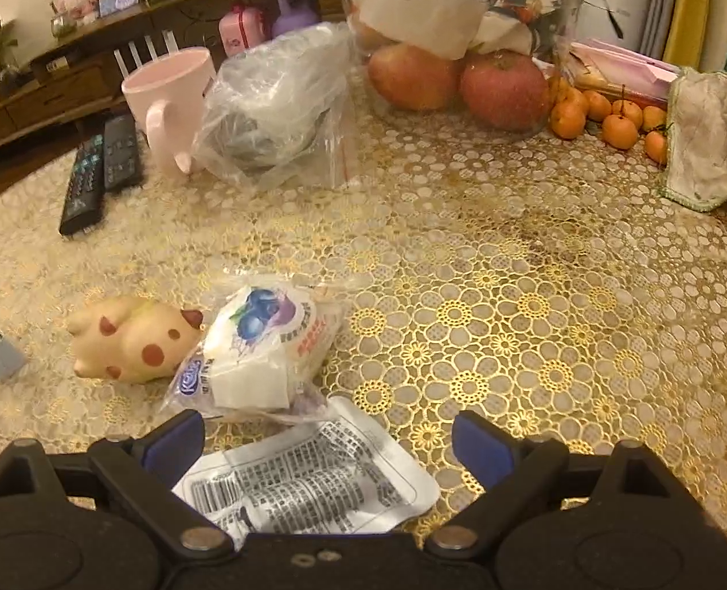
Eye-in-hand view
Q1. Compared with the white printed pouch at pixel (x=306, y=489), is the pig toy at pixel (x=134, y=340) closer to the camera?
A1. No.

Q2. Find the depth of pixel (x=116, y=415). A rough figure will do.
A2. 21 cm.

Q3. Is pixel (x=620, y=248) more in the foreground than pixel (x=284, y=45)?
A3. Yes.

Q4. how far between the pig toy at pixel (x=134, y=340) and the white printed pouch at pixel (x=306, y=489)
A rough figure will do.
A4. 11 cm.

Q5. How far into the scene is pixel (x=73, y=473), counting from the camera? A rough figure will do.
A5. 7 cm.

